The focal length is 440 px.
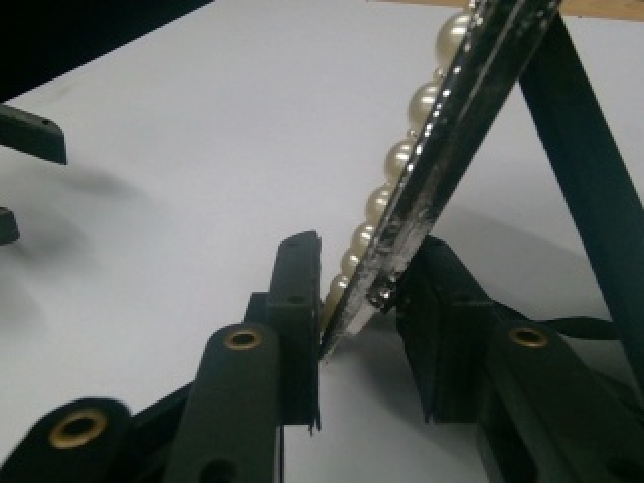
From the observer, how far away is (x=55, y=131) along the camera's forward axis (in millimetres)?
229

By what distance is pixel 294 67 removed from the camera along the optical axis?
0.36 m

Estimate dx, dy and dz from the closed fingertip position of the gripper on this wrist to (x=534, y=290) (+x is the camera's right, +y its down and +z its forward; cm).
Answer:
(7.6, 1.3, 6.3)

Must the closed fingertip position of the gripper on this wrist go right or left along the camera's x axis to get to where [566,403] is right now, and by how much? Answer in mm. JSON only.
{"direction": "right", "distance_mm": 21}

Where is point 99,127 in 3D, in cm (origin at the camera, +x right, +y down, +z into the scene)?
(-17.1, -8.8, 33.5)

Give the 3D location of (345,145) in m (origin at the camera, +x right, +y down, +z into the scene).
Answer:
(0.014, -0.058, 0.266)

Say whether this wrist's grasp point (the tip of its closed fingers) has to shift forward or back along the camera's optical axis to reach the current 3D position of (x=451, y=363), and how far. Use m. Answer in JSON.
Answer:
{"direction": "back", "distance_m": 0.038}

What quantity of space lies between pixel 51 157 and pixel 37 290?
75 mm

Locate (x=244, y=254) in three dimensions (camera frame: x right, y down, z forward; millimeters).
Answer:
(-38, 6, 215)

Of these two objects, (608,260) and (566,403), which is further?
(608,260)

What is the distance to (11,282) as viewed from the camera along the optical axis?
228 mm

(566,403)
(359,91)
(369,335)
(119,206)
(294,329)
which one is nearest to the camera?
(566,403)

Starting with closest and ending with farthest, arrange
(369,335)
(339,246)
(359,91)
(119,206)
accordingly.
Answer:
(369,335) → (339,246) → (119,206) → (359,91)

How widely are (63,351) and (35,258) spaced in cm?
7.5

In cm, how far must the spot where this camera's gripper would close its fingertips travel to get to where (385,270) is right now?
2.9

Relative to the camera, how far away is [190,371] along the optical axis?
17.4 centimetres

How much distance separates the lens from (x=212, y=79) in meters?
0.36

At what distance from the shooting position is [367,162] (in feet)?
0.82

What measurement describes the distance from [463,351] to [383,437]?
3.35 inches

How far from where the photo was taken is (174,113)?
333 millimetres

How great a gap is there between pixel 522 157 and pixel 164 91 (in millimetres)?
283

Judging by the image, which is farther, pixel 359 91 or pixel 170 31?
pixel 170 31

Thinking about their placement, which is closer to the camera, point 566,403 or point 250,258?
point 566,403

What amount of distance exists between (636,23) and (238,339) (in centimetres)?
39.0

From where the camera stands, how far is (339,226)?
21.8cm

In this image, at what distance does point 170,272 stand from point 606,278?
18.3cm

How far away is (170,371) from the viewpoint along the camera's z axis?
0.18 metres
